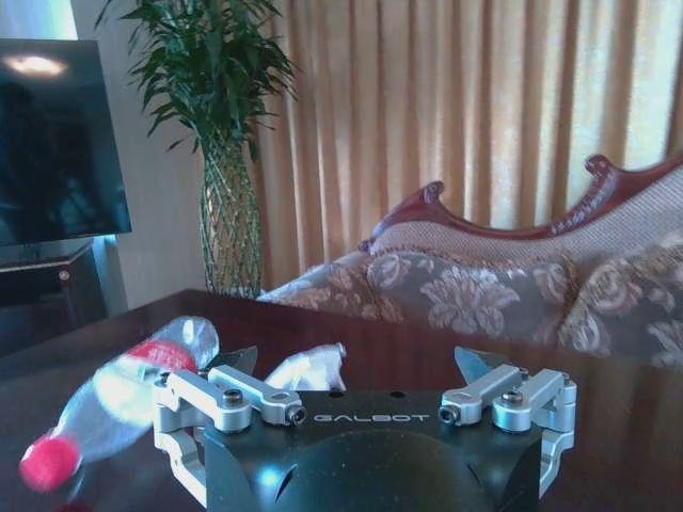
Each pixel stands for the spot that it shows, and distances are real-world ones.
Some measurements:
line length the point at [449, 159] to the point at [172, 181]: 1.77 m
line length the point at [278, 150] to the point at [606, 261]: 1.97 m
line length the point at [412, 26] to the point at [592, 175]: 1.21 m
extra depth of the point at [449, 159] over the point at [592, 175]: 0.73 m
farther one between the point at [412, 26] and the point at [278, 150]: the point at [278, 150]
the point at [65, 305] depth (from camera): 2.04 m
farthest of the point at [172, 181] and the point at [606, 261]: the point at [172, 181]
